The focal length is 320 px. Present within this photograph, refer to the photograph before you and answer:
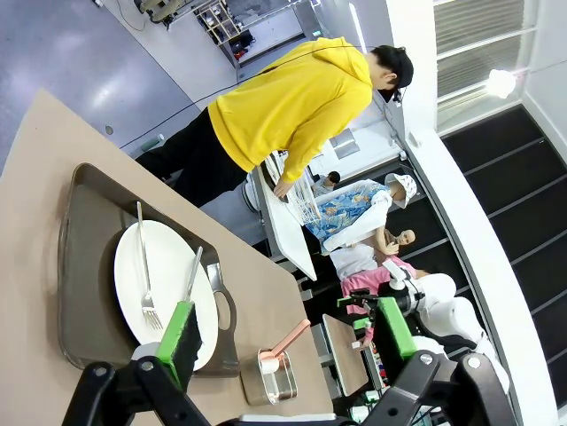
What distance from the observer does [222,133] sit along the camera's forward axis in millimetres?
1215

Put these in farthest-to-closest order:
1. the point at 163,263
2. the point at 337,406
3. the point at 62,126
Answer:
the point at 337,406, the point at 163,263, the point at 62,126

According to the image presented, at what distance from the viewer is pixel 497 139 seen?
3.494 metres

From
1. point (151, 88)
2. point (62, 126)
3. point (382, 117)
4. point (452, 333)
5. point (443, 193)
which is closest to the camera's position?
point (62, 126)

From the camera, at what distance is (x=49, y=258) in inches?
12.43

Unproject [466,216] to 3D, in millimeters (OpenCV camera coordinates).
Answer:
(2193, -22, 3414)

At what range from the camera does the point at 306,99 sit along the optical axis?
45.45 inches

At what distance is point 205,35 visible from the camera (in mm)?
4821

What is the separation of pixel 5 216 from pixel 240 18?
485.9cm

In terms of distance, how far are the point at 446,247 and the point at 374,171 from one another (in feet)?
4.688

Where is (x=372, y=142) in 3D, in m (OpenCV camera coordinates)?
(1.273, -1.067, 4.358)

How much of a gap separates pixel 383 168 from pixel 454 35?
203.4cm

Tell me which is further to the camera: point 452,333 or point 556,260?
point 556,260

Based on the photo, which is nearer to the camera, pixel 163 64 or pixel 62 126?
pixel 62 126

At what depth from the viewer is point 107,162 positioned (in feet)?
1.612

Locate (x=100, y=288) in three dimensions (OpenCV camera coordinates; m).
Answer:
(-0.245, 0.095, 0.379)

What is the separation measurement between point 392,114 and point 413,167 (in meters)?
0.770

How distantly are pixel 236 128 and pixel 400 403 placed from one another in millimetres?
1210

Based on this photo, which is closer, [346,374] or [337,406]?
[337,406]

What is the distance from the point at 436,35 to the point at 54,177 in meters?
3.712

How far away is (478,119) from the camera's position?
3703 millimetres

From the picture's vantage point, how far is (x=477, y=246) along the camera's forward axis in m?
3.251

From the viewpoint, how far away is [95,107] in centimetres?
171.5
